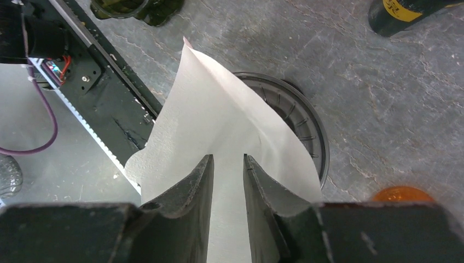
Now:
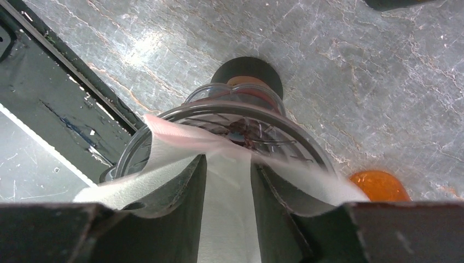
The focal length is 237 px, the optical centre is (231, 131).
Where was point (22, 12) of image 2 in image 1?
[110, 55]
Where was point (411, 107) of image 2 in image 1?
[433, 122]
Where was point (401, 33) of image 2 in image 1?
[411, 54]
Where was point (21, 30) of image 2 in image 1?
[108, 66]
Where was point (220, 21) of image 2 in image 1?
[253, 52]
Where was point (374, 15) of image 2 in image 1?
[384, 41]
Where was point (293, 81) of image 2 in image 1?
[315, 99]
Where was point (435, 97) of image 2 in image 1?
[458, 111]
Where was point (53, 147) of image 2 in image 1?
[115, 156]
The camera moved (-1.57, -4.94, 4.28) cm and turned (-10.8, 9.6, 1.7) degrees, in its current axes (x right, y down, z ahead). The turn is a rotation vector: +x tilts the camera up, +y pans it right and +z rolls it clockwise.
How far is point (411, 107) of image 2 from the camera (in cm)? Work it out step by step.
Same point in image 1: (433, 122)
Lens distortion: small
Without the rotation = (433, 122) rotated by (10.8, -9.6, -1.7) degrees = (376, 75)
Shift in x = 376 − 411 = -35 px
Pixels from centre = 376 − 231 = 145 px
Depth = (focal length × move right − pixels from centre × move ahead) / shift = (237 × (-1.57) − 145 × 4.28) / (-35) = (-372.09 − 620.6) / (-35) = -992.69 / (-35) = 28.4 cm
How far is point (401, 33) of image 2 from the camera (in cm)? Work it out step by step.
Same point in image 1: (411, 54)
Lens distortion: small
Without the rotation = (411, 54) rotated by (10.8, -9.6, -1.7) degrees = (363, 7)
Shift in x = 363 − 401 = -38 px
Pixels from centre = 363 − 231 = 132 px
Depth = (focal length × move right − pixels from centre × move ahead) / shift = (237 × (-1.57) − 132 × 4.28) / (-38) = (-372.09 − 564.96) / (-38) = -937.05 / (-38) = 24.7 cm
